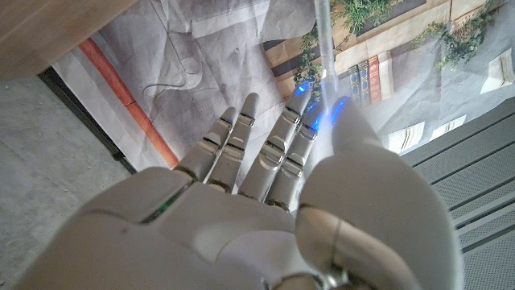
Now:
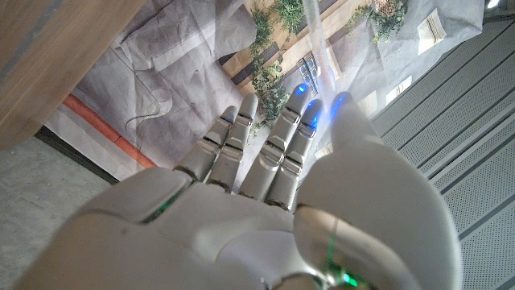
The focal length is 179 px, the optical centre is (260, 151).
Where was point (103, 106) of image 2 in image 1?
[123, 62]
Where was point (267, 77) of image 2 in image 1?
[313, 76]
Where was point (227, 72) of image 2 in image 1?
[269, 59]
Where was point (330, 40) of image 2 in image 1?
[391, 53]
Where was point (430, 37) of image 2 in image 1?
[498, 77]
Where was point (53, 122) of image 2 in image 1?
[63, 64]
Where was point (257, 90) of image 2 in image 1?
[296, 88]
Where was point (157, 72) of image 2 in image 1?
[193, 39]
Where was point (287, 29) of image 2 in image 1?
[349, 27]
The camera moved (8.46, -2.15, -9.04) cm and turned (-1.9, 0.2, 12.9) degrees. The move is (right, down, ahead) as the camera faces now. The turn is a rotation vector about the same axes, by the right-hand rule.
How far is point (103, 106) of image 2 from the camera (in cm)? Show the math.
In image 1: (123, 62)
Lens distortion: small, but non-square pixels can throw off triangulation
Depth ≈ 59.6 cm
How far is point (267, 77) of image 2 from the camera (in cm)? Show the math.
In image 1: (313, 76)
Lens distortion: small, but non-square pixels can throw off triangulation
Depth ≈ 64.3 cm
